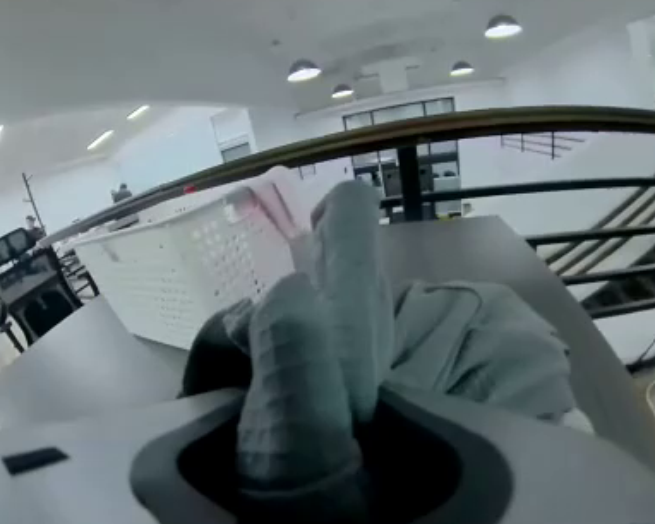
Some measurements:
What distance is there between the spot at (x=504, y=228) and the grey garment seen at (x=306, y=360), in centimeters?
63.6 centimeters.

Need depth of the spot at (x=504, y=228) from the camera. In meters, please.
0.537 meters.

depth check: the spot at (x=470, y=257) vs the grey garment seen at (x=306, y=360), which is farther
The spot at (x=470, y=257).

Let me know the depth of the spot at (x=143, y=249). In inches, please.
10.8 inches.

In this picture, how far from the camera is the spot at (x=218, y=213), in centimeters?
30.2 centimeters.

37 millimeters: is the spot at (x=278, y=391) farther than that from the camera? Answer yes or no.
Yes.

